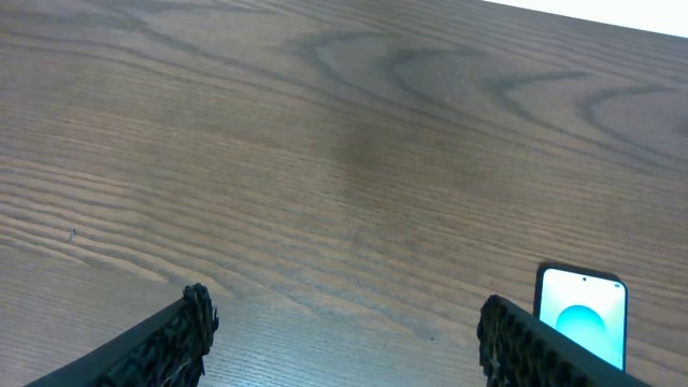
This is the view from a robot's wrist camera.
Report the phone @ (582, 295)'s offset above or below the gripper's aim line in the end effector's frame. down 5.4 in
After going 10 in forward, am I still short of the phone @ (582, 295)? no
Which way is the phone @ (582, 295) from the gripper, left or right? right
